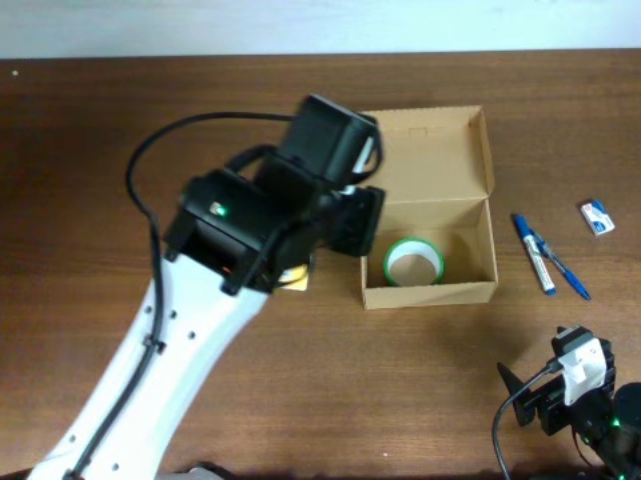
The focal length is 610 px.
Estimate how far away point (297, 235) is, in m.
0.40
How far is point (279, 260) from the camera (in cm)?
40.4
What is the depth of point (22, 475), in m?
0.40
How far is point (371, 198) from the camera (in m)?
0.57
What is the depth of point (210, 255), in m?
0.39
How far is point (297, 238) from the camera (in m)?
0.41
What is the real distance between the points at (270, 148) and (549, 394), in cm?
44.5
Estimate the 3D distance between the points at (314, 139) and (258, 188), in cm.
5.8
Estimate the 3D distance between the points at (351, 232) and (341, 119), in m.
0.16
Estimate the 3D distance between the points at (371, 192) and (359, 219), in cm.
2.7
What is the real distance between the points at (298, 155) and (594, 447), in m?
0.48
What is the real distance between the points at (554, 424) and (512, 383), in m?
0.07
